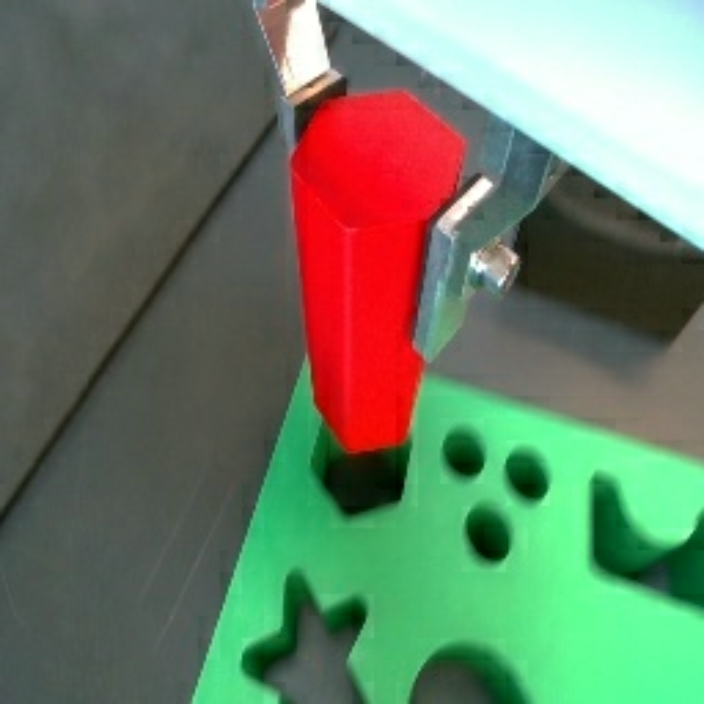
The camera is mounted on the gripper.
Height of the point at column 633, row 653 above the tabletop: 4.8 centimeters
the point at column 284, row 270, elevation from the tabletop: 0.0 centimeters
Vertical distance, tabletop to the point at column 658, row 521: 4.8 centimeters
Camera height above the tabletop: 25.0 centimeters
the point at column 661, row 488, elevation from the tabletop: 4.7 centimeters
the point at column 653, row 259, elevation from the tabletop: 5.0 centimeters
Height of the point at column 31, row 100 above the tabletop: 10.0 centimeters
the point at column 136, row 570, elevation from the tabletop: 0.0 centimeters
